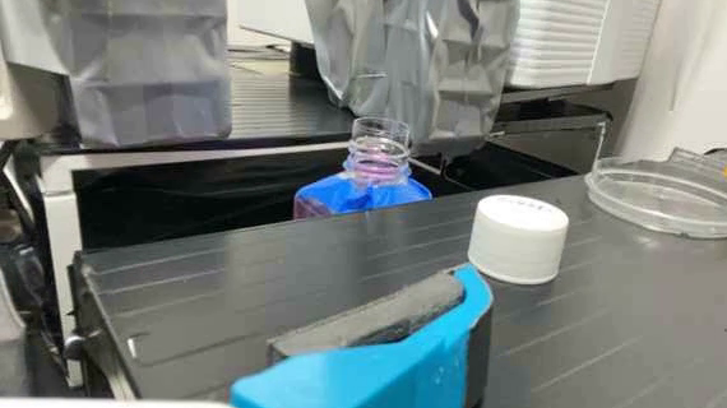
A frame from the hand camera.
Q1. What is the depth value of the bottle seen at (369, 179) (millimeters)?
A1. 309

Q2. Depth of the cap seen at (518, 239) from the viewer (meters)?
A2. 0.223

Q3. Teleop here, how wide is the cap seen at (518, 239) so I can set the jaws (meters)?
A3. 0.039

